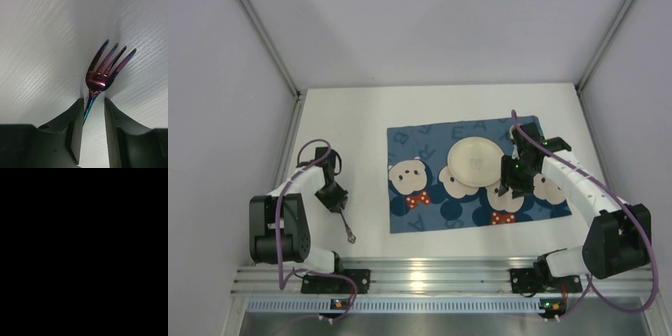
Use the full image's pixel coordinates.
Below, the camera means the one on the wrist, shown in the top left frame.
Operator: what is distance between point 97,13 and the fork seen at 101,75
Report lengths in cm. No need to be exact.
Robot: Around 5 centimetres.
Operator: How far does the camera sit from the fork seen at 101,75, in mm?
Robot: About 122 millimetres from the camera.
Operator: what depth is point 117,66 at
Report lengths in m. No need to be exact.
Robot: It's 0.11 metres away.
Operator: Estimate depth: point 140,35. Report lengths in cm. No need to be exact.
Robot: Point 140,35 sits about 10 centimetres away.
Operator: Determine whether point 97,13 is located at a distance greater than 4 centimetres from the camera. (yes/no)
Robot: Yes.
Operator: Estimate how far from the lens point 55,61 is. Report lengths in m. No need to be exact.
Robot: It's roughly 0.12 metres from the lens.
